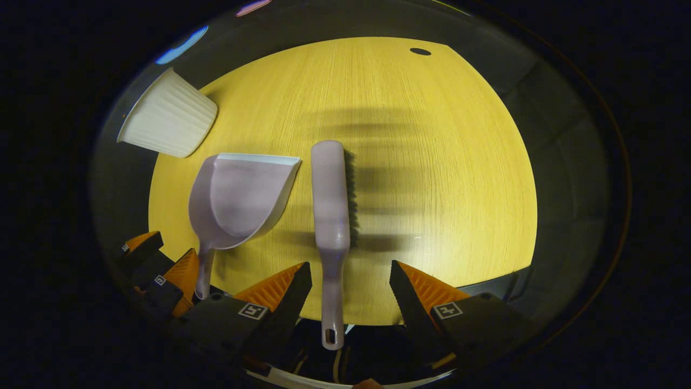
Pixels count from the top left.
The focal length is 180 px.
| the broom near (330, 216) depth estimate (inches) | 6.6 |
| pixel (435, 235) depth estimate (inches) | 7.1 |
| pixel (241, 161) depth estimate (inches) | 9.3 |
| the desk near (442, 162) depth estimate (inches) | 7.4 |
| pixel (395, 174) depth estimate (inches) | 7.8 |
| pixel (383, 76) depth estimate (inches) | 8.5 |
